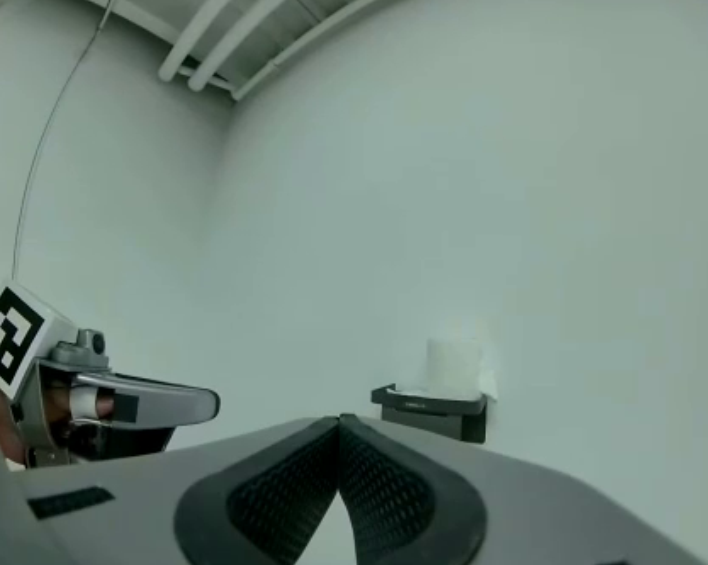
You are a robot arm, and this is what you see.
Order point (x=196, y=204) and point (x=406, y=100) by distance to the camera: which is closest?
point (x=406, y=100)
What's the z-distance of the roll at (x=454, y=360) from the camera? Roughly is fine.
38 cm
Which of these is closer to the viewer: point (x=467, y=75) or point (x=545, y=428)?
point (x=545, y=428)
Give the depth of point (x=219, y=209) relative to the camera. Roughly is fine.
108 cm
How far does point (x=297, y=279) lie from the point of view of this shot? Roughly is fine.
70 cm
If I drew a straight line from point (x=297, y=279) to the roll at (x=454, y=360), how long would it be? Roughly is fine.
46 cm
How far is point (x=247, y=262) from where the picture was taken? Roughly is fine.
86 cm
